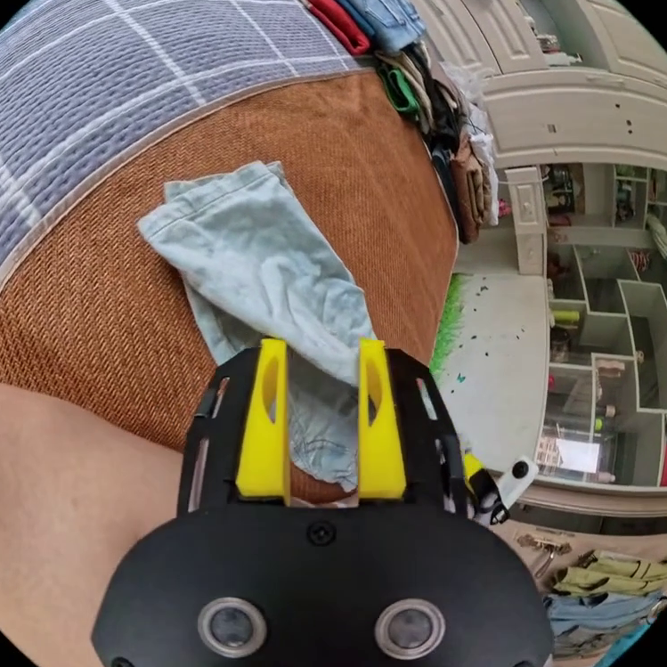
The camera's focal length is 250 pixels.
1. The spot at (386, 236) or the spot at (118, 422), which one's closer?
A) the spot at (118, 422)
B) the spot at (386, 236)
A
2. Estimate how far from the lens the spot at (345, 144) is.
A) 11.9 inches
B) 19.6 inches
B
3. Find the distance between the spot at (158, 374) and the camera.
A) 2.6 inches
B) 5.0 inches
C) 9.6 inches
C
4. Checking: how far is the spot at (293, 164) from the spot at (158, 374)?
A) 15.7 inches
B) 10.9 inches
A
